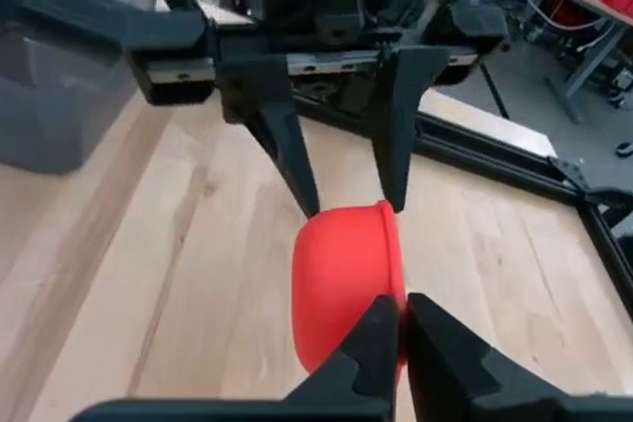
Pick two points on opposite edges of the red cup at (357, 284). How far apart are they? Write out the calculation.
Real size ≈ 3.0 cm
Edge pixels: (291, 292), (403, 280)
Size in the image = √((403 − 291)² + (292 − 280)²) = 113 px
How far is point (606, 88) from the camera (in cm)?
372.4
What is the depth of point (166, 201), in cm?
33.7
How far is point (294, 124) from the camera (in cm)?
19.5
